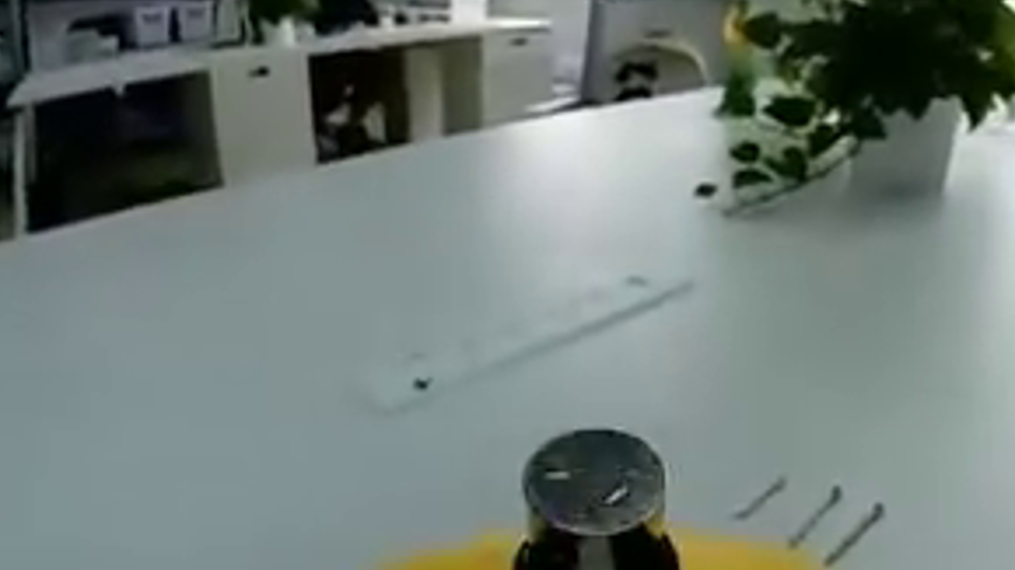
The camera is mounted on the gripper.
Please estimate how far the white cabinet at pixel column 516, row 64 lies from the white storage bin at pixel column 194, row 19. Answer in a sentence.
I get 2681mm.
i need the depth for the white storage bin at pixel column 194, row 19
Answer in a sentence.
The camera is 4482mm from the white storage bin at pixel column 194, row 19.
